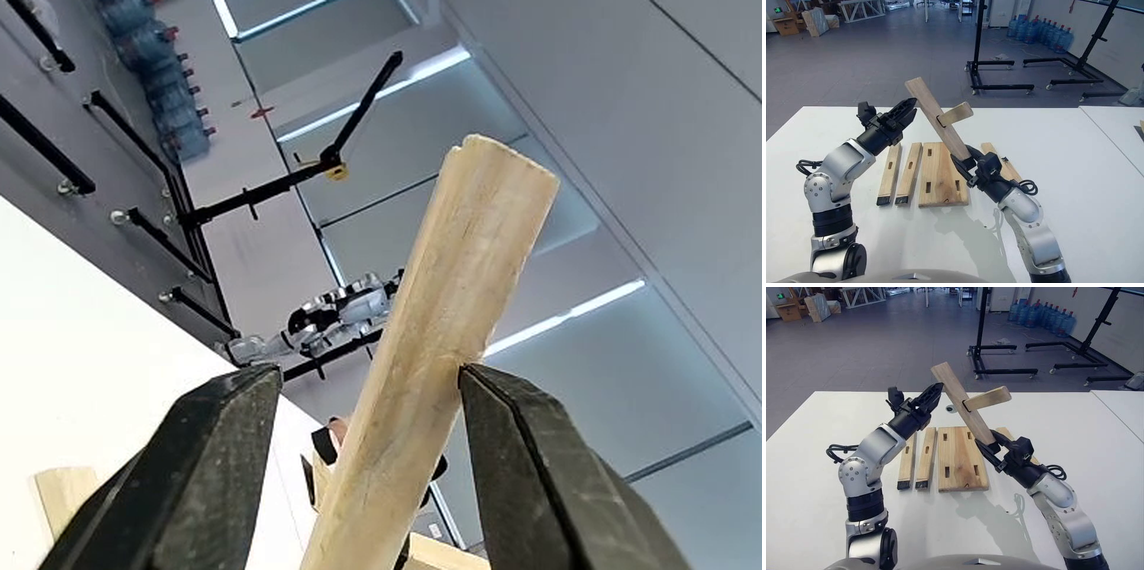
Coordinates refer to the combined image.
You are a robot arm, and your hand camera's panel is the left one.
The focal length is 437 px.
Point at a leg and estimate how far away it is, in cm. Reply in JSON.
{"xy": [425, 382], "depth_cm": 10.5}
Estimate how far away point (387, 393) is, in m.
0.11
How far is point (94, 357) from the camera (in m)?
0.41
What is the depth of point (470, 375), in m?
0.10
